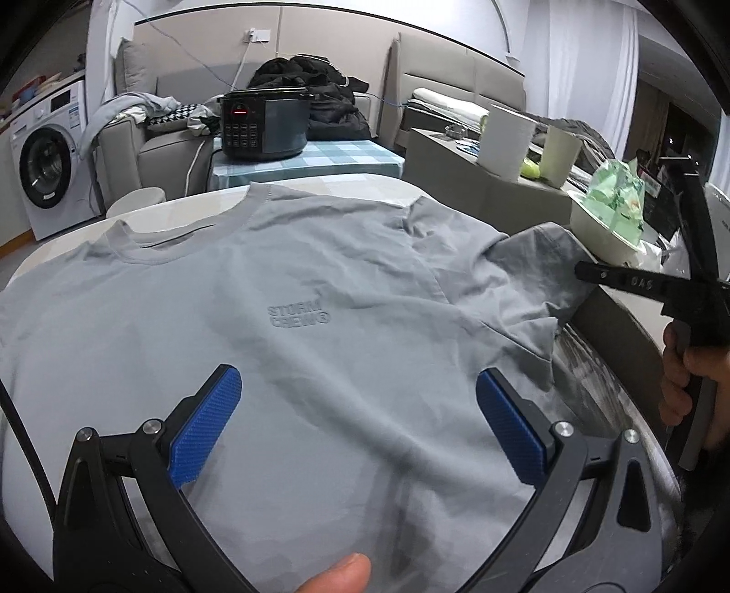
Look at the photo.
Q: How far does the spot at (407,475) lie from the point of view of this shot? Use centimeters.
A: around 13.2cm
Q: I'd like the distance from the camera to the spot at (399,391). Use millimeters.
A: around 170mm
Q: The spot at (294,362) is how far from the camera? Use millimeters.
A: around 177mm
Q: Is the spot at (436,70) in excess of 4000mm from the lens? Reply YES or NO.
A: NO
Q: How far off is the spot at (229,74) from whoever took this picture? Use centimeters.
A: around 145.9cm
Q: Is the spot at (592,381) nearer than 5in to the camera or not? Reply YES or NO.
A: NO
